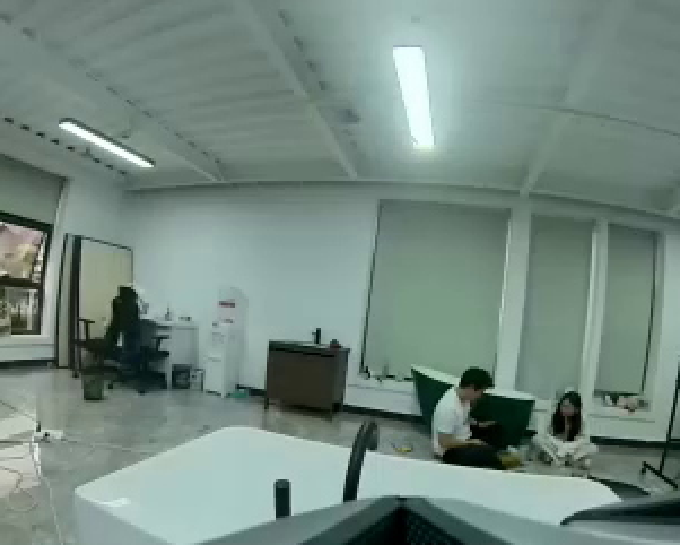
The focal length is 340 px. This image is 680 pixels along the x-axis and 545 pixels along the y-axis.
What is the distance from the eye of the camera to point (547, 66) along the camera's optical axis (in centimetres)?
217.5

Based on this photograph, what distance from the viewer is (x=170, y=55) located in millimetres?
2785

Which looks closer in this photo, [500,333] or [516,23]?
[516,23]

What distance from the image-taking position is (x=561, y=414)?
2.829 meters

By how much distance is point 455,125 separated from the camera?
10.788 feet

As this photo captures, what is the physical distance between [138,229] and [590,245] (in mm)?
7034

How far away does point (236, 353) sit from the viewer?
15.406ft

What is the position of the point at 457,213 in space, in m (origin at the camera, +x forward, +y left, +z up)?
(4.396, -1.547, 0.819)

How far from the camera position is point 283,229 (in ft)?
16.261

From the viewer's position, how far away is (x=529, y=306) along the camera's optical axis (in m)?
3.882

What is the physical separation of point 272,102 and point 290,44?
1.028 metres

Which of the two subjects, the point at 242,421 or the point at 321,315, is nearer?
the point at 242,421

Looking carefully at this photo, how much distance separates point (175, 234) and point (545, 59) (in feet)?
17.787

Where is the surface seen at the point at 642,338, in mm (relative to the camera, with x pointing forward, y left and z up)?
(3336, -3920, -741)

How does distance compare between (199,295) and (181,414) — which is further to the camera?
(199,295)

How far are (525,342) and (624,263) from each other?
5.781ft

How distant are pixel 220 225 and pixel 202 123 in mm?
1674

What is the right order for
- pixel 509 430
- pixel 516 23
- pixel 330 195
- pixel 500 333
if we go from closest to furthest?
pixel 516 23
pixel 509 430
pixel 500 333
pixel 330 195

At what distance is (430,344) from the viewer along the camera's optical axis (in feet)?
13.900

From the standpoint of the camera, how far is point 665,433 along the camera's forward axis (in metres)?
2.900

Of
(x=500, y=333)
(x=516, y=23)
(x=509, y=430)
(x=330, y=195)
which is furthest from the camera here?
(x=330, y=195)

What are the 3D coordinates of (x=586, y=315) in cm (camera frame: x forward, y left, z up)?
(364.4, -313.5, -47.3)

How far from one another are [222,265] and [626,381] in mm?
5924
